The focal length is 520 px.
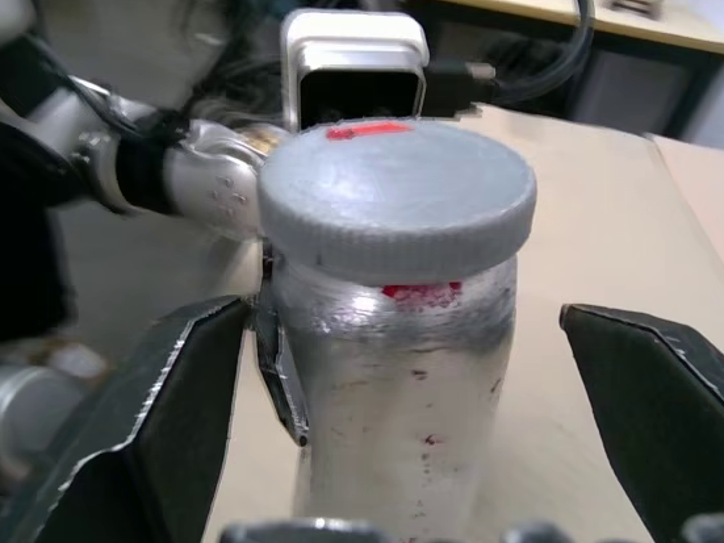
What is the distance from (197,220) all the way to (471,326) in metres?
0.263

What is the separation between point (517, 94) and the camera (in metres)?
0.202

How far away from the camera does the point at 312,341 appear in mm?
87

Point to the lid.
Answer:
(397, 199)

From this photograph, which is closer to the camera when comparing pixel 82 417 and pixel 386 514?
pixel 82 417

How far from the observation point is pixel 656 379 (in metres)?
0.075

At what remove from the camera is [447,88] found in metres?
0.190

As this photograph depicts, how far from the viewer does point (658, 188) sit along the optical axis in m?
0.539

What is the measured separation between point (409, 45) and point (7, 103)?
24.2 cm

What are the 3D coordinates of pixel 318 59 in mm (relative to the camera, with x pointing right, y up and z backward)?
(-15, 71, -173)

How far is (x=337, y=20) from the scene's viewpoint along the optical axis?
7.16 inches

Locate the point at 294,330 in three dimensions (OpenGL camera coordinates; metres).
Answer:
(-0.012, -0.011, -0.094)

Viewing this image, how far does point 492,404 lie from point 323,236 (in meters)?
0.054

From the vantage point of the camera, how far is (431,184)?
0.085 m

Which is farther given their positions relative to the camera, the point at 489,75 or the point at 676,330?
the point at 489,75

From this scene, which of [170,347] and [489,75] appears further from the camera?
[489,75]

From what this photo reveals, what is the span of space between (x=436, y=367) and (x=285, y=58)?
5.36 inches

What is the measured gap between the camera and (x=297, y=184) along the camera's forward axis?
8.2 cm
